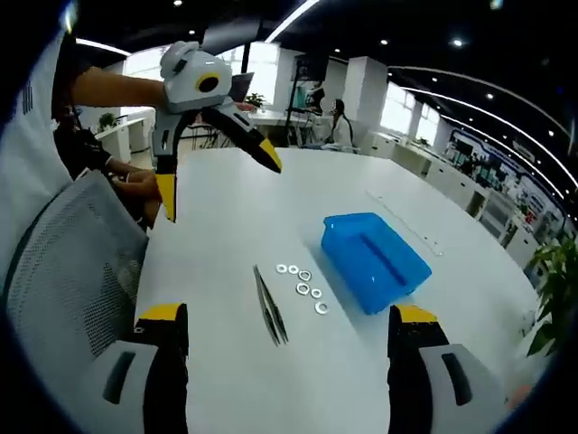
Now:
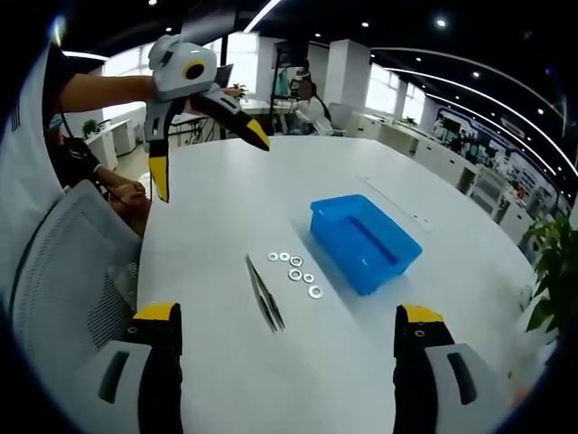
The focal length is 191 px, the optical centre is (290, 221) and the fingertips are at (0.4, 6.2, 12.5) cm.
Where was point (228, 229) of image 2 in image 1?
[238, 237]
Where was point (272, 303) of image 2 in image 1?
[277, 315]
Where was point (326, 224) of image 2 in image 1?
[337, 240]
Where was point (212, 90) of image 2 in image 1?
[225, 105]
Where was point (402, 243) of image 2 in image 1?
[412, 264]
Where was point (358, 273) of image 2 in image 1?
[366, 291]
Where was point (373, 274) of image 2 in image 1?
[381, 293]
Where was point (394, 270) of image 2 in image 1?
[402, 291]
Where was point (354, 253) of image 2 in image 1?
[363, 271]
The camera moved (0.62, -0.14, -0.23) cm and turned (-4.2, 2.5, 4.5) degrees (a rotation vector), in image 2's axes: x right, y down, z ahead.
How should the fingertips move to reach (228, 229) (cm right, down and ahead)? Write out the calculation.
Match in image 1: (238, 237)
Lens distortion: small
Without the rotation = (238, 237) rotated by (4.2, -2.5, -4.5) degrees = (230, 227)
Disparity in x = 230 - 228 = 2 px, too small to triangulate
Depth by eye ≈ 31.7 cm
Right of the camera ≈ -10.6 cm
Down from the camera ≈ 1.4 cm
From the fingertips = (right, down, depth) - fingertips = (-10.6, 1.4, 31.7) - (0.4, 6.2, 12.5) = (-11.0, -4.8, 19.2) cm
Is that point where the fingertips would close? no
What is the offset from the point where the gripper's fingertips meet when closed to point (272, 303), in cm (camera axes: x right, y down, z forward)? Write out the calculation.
Match in image 1: (277, 315)
Lens distortion: small
Without the rotation = (277, 315) rotated by (4.2, -2.5, -4.5) degrees = (276, 299)
Disparity in x = 276 - 272 = 4 px, too small to triangulate
Depth by eye ≈ 22.1 cm
Right of the camera ≈ -2.3 cm
Down from the camera ≈ 10.2 cm
From the fingertips = (right, down, depth) - fingertips = (-2.3, 10.2, 22.1) - (0.4, 6.2, 12.5) = (-2.7, 4.0, 9.6) cm
Is that point where the fingertips would close? no
